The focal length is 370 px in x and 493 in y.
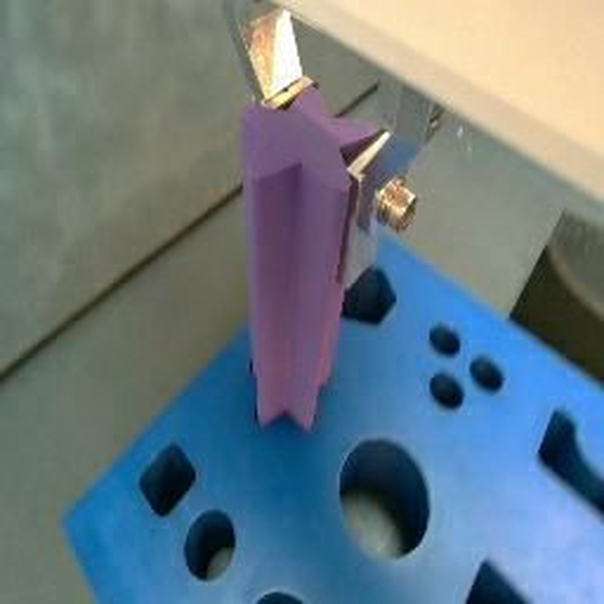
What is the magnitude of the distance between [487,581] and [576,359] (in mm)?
142

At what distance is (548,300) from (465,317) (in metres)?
0.061

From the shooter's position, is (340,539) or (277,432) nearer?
(340,539)

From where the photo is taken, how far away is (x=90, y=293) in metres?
0.298

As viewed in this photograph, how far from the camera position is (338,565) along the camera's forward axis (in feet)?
0.527

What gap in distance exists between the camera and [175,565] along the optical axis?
161 mm

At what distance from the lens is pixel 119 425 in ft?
0.812

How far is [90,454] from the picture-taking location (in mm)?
238

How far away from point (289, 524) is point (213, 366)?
0.079 m

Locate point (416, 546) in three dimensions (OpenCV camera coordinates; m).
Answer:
(0.056, 0.084, 0.169)

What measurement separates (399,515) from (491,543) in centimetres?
5.5

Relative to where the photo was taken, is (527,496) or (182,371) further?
(182,371)

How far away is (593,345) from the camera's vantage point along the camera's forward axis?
0.231 meters

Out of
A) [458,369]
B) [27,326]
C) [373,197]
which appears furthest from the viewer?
[27,326]

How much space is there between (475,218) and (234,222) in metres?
0.229

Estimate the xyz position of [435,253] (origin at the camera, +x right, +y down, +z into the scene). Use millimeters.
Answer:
(124, -34, 326)

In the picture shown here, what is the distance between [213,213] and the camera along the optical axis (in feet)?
1.176

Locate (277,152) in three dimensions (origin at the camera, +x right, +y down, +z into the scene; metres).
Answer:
(-0.005, -0.033, 0.108)

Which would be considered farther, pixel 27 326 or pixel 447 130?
pixel 447 130

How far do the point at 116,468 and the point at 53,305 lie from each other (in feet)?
0.500

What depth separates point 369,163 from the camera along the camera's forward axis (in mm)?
109

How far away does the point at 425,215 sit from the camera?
353 millimetres

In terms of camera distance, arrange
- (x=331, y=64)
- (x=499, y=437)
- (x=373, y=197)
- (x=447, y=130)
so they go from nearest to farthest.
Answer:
(x=373, y=197) → (x=499, y=437) → (x=447, y=130) → (x=331, y=64)
